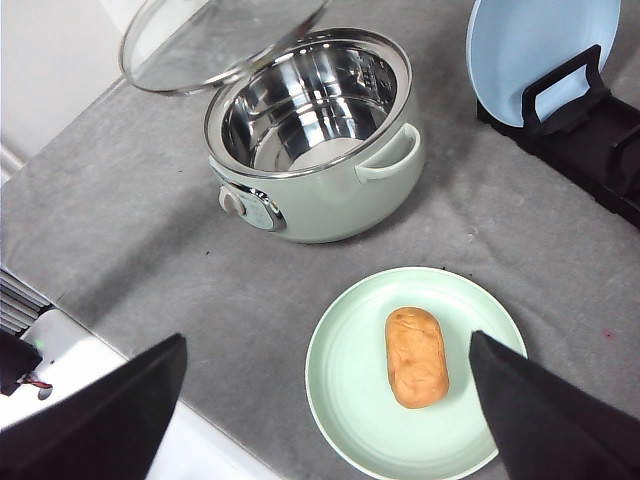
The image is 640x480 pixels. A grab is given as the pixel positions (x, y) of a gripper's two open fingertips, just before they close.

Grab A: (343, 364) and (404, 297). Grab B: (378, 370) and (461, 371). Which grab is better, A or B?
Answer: B

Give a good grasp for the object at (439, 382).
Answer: [[378, 362], [457, 355]]

